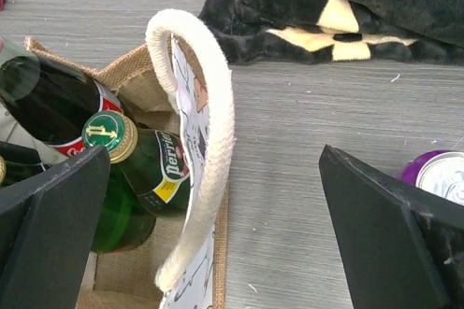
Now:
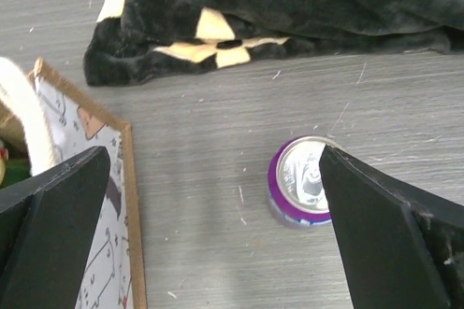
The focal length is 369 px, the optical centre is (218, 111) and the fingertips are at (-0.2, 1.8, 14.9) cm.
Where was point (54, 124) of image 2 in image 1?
[183, 90]
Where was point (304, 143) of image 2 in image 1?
[450, 158]
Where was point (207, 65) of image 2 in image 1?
[321, 56]
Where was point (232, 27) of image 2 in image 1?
[358, 19]
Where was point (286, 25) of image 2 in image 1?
[425, 25]
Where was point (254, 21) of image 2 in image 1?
[386, 16]
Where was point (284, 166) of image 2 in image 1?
[423, 181]
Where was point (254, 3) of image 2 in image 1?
out of view
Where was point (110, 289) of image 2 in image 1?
[202, 270]
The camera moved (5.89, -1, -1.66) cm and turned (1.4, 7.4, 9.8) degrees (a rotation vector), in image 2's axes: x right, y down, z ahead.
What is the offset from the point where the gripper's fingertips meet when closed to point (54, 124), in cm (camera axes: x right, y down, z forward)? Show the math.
In image 1: (183, 90)
Lens distortion: small
Corrected for the turn = (183, 90) rotated by (-1.4, -7.4, -9.8) degrees = (132, 109)
Parallax in x = 132 − 54 = 78 px
Pixels from centre = 132 − 218 = -86 px
Depth = (focal length × move right − pixels from centre × move ahead) / parallax = (369 × 5.89 − (-86) × (-1.66)) / 78 = (2173.41 − 142.76) / 78 = 2030.65 / 78 = 26.0 cm
Right of the camera = (x − centre x) × depth / focal length = (54 − 218) × 26.0 / 369 = -11.6 cm
Down from the camera = (y − centre y) × depth / focal length = (124 − 111) × 26.0 / 369 = 0.9 cm
From the fingertips = (right, down, depth) − fingertips = (-11.6, 0.9, 26.0) − (-0.2, 1.8, 14.9) = (-11.4, -0.9, 11.1) cm
Would the fingertips close on that exact spot? no
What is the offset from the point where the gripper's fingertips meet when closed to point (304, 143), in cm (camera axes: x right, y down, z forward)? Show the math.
In image 1: (450, 158)
Lens distortion: small
Corrected for the turn = (450, 158) rotated by (-1.4, -7.4, -9.8) degrees = (394, 130)
Parallax in x = 394 − 304 = 90 px
Pixels from centre = 394 − 218 = 176 px
Depth = (focal length × move right − pixels from centre × move ahead) / parallax = (369 × 5.89 − 176 × (-1.66)) / 90 = (2173.41 − (-292.16)) / 90 = 2465.57 / 90 = 27.4 cm
Right of the camera = (x − centre x) × depth / focal length = (304 − 218) × 27.4 / 369 = 6.4 cm
Down from the camera = (y − centre y) × depth / focal length = (143 − 111) × 27.4 / 369 = 2.4 cm
From the fingertips = (right, down, depth) − fingertips = (6.4, 2.4, 27.4) − (-0.2, 1.8, 14.9) = (6.6, 0.6, 12.5) cm
Would the fingertips close on that exact spot? no
